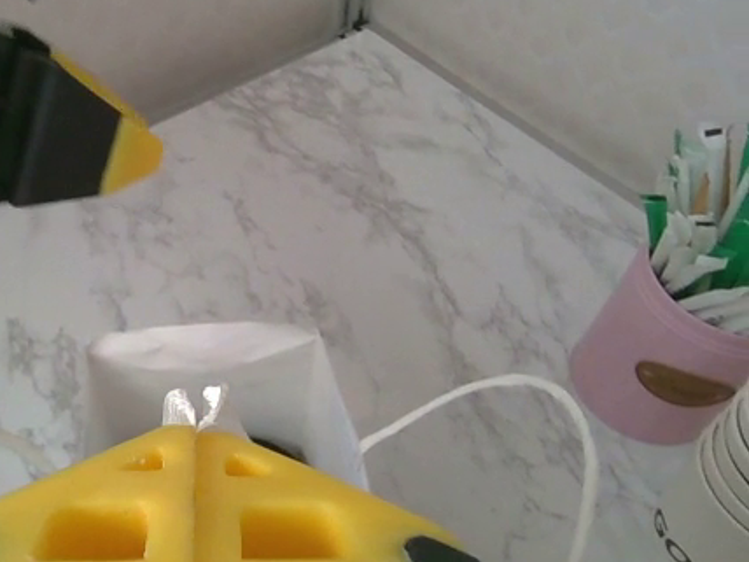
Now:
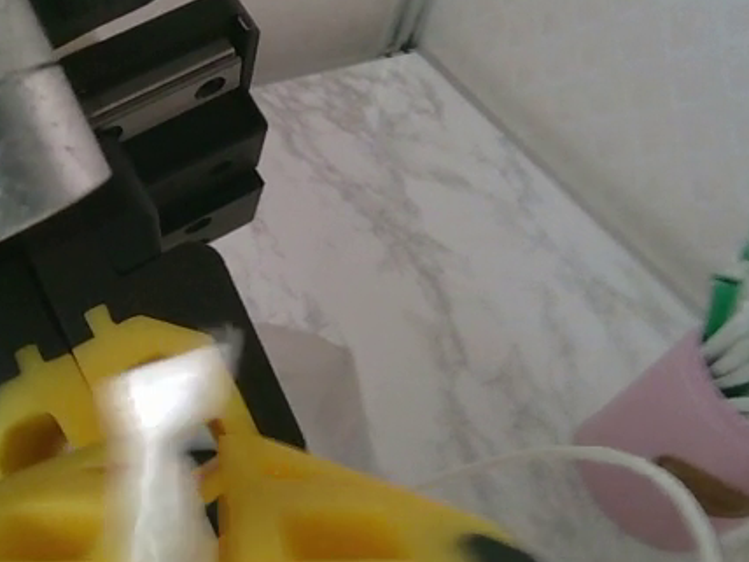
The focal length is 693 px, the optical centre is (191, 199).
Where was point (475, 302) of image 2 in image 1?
[459, 254]
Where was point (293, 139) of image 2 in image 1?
[266, 136]
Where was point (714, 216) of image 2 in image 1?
[663, 130]
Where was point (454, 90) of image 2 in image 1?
[408, 57]
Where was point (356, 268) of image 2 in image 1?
[344, 245]
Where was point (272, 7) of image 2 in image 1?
[223, 16]
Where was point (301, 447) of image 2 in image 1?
on the gripper
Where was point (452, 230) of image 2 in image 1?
[427, 191]
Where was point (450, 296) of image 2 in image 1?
[435, 254]
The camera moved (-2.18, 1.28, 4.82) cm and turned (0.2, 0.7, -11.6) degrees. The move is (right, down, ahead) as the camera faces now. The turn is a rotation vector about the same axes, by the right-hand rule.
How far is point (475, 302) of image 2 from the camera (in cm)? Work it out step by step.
Same point in image 1: (459, 254)
Lens distortion: small
Corrected for the turn = (459, 254) rotated by (-0.2, -0.7, 11.6) degrees = (433, 308)
Disparity in x = 433 - 475 = -42 px
Pixels from centre = 433 - 191 = 242 px
Depth = (focal length * move right - pixels from centre * move ahead) / disparity = (693 * (-2.18) - 242 * 4.82) / (-42) = (-1510.74 - 1166.44) / (-42) = -2677.18 / (-42) = 63.7 cm
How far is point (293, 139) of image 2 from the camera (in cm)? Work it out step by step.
Same point in image 1: (266, 136)
Lens distortion: small
Corrected for the turn = (266, 136) rotated by (-0.2, -0.7, 11.6) degrees = (268, 154)
Disparity in x = 268 - 293 = -25 px
Pixels from centre = 268 - 191 = 77 px
Depth = (focal length * move right - pixels from centre * move ahead) / disparity = (693 * (-2.18) - 77 * 4.82) / (-25) = (-1510.74 - 371.14) / (-25) = -1881.88 / (-25) = 75.3 cm
